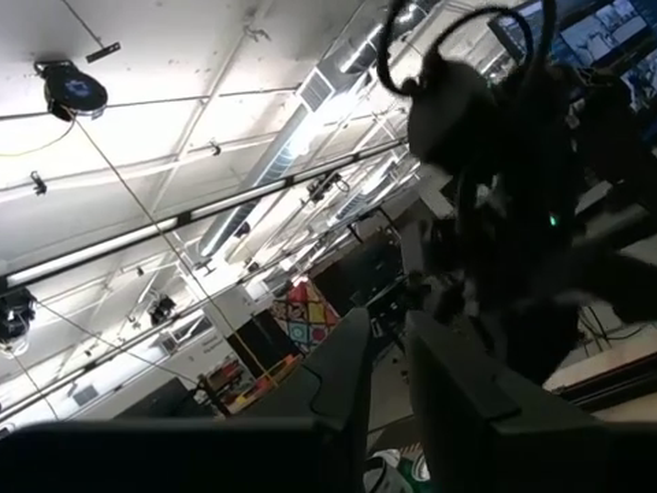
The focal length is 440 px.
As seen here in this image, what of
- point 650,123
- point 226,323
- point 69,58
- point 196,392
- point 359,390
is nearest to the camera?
point 359,390

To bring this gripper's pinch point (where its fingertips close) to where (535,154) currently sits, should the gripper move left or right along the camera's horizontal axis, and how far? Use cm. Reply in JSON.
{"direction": "right", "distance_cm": 12.4}

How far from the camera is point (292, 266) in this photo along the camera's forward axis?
5338 millimetres

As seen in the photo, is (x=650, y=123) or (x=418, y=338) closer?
(x=418, y=338)

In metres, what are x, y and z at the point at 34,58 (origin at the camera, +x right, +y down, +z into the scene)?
(-1.466, -0.941, 2.268)

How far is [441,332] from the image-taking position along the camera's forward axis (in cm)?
8.9

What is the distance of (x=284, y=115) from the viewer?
14.798ft

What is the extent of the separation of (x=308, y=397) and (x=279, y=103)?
4.45m

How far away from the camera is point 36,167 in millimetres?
2872

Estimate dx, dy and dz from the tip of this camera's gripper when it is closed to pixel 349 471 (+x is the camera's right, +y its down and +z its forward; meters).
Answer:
(-0.012, 0.012, -0.047)

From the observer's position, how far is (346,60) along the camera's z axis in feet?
12.16

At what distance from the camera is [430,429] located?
0.08m

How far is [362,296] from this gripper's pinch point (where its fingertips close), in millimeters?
4419

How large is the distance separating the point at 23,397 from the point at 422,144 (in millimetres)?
5359

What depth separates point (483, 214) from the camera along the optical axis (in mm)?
279

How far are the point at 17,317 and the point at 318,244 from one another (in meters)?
3.00

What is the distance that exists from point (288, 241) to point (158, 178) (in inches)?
73.33

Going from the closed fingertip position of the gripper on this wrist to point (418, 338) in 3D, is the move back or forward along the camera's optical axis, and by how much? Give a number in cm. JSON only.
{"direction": "back", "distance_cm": 1.9}

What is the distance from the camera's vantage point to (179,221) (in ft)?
10.86

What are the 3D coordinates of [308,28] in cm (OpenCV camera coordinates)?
(-15.6, -175.7, 357.8)

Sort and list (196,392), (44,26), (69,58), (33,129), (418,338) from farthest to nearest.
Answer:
(196,392) → (33,129) → (69,58) → (44,26) → (418,338)

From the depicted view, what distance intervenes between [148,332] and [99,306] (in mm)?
572

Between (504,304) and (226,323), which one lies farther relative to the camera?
(226,323)

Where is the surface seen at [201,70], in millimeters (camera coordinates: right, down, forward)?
(-899, -1254, 3201)

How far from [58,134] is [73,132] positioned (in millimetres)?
92

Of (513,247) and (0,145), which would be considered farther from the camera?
(0,145)

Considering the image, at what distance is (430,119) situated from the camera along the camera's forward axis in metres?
0.28
